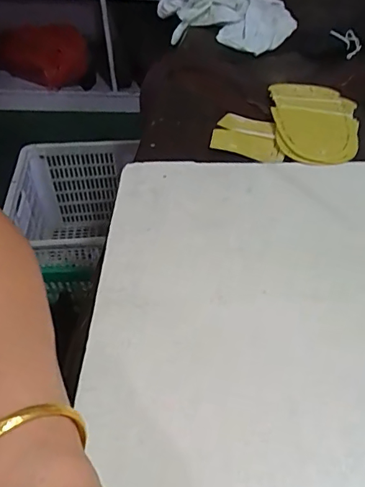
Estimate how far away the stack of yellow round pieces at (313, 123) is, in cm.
54.0
